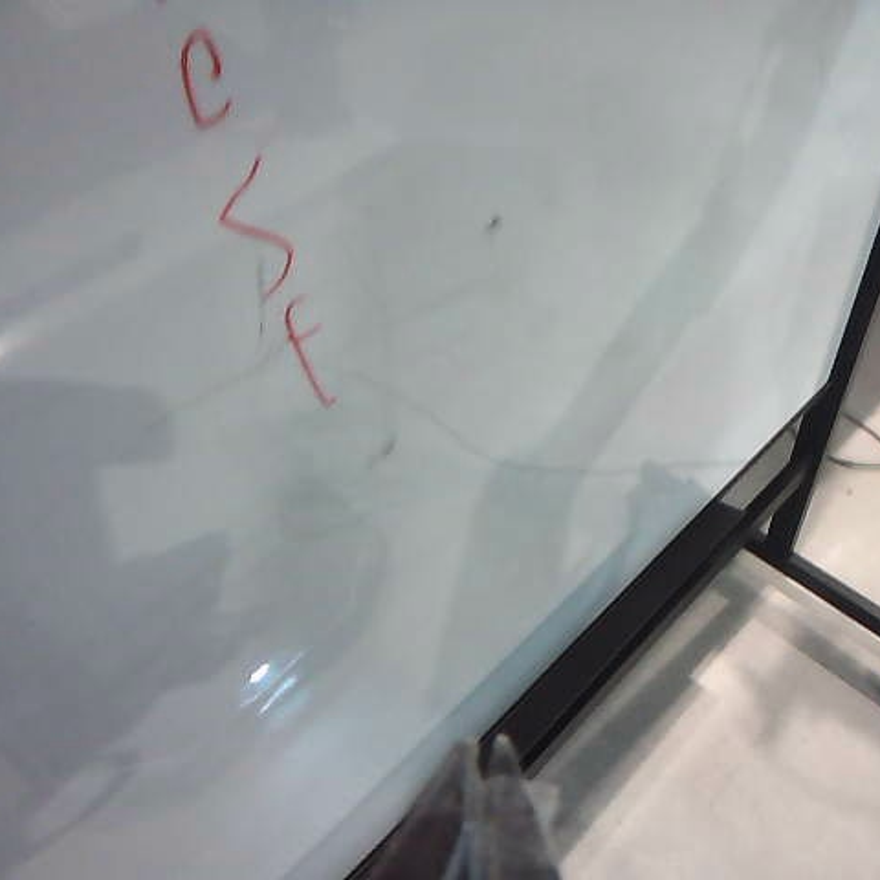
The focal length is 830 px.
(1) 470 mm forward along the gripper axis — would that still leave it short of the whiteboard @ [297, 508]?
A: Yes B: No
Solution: B
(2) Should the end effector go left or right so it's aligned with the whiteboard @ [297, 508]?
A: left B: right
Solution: A
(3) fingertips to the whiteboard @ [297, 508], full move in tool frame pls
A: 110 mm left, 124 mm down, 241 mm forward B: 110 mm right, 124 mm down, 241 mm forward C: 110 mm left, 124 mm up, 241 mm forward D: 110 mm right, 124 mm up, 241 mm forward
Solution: A
